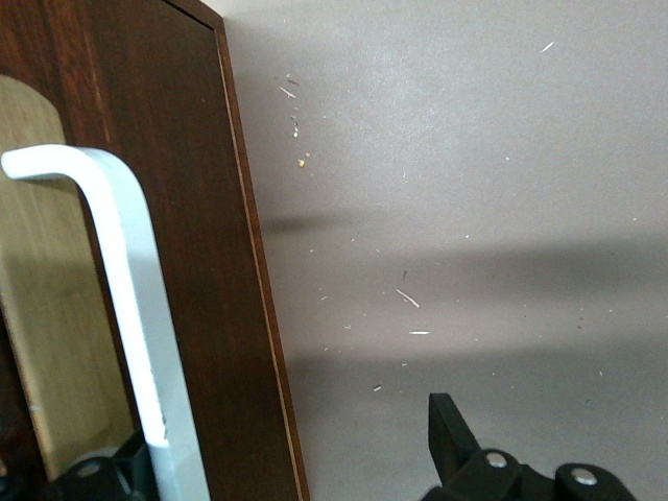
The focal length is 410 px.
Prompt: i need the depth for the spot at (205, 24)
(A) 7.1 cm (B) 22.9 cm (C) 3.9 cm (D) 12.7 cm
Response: B

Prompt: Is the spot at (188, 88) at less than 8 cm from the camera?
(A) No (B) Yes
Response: A

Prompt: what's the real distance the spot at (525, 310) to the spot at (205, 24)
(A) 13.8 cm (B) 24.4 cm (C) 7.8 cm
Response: B

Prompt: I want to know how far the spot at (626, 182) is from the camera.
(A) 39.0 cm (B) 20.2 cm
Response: B

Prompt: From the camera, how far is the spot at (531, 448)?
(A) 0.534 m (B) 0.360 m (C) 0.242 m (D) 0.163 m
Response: C

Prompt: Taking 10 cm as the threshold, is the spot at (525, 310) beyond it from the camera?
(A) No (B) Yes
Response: B

